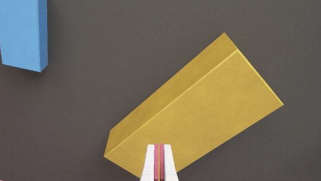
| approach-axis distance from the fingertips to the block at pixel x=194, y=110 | 43 millimetres. |
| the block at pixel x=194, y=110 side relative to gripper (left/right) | Right. |
